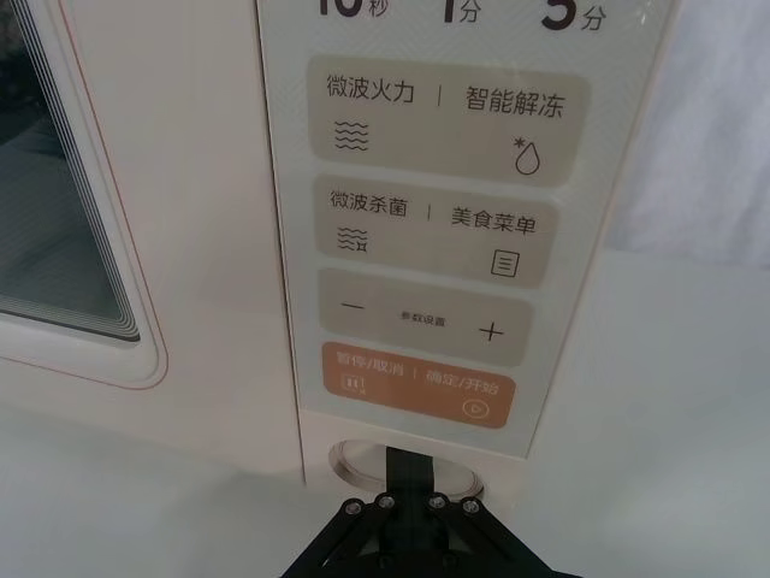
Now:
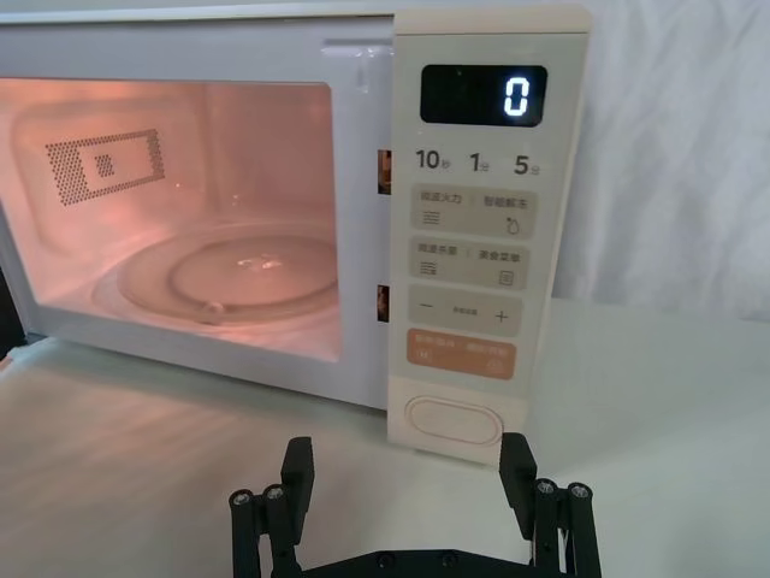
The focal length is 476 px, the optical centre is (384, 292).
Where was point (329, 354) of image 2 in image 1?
hidden
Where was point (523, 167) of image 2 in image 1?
[566, 12]
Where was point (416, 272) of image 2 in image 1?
[331, 246]
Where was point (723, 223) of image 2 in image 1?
[765, 146]
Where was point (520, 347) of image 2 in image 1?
[522, 382]
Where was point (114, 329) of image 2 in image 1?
out of view
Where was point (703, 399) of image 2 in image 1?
[746, 392]
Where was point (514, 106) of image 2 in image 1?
out of view
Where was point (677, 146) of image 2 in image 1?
[723, 38]
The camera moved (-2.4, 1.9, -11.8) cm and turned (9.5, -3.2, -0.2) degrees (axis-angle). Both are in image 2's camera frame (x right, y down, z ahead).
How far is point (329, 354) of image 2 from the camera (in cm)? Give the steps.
Match in image 1: hidden, so can't triangulate
Depth ≈ 32.7 cm
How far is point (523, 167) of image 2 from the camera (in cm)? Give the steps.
Match in image 1: (566, 12)
Lens distortion: small
Corrected for the turn = (566, 12) rotated by (-9.5, 3.2, 0.2) degrees = (582, 105)
Shift in y = 105 - 167 = -62 px
Pixels from centre = 105 - 292 = -187 px
Depth = (focal length * move down - pixels from centre * move ahead) / shift = (476 * 1.9 - (-187) * (-11.8)) / (-62) = (904.4 - 2206.6) / (-62) = -1302.2 / (-62) = 21.0 cm
